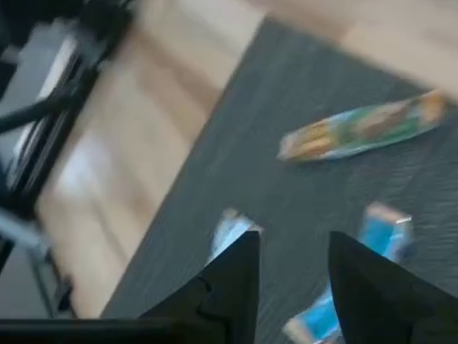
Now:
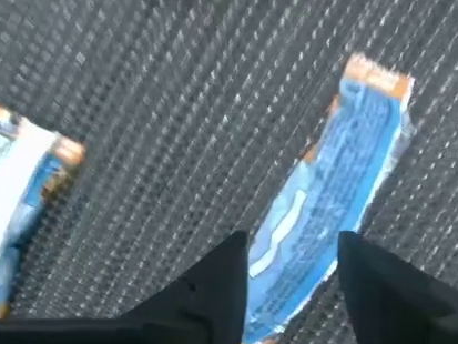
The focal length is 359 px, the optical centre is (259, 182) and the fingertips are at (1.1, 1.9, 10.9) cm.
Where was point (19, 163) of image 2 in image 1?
[235, 234]
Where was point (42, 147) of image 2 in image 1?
[245, 227]
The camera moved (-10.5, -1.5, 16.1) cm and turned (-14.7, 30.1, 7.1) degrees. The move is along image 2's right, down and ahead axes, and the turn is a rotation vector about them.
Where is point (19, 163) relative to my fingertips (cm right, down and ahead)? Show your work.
Same point in image 1: (235, 234)
Lens distortion: small
Corrected for the turn = (235, 234) rotated by (14.7, -30.1, -7.1) degrees = (20, 157)
Shift in y = 157 - 163 = -6 px, too small to triangulate
Depth by eye: about 15.5 cm
Right of the camera = (x - centre x) * depth / focal length = (19 - 259) * 15.5 / 359 = -10.4 cm
Down from the camera = (y - centre y) * depth / focal length = (163 - 182) * 15.5 / 359 = -0.8 cm
Offset = (right, down, depth) - fingertips = (-10.4, -0.8, 15.5) - (1.1, 1.9, 10.9) = (-11.5, -2.7, 4.6) cm
Would the fingertips close on that exact spot? no
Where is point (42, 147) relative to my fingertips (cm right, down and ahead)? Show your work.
Same point in image 1: (245, 227)
Lens distortion: small, but the parallax is too slight for a reliable depth
Depth by eye: about 15.6 cm
Right of the camera = (x - centre x) * depth / focal length = (42 - 259) * 15.6 / 359 = -9.4 cm
Down from the camera = (y - centre y) * depth / focal length = (147 - 182) * 15.6 / 359 = -1.5 cm
Offset = (right, down, depth) - fingertips = (-9.4, -1.5, 15.6) - (1.1, 1.9, 10.9) = (-10.5, -3.4, 4.7) cm
Would the fingertips close on that exact spot? no
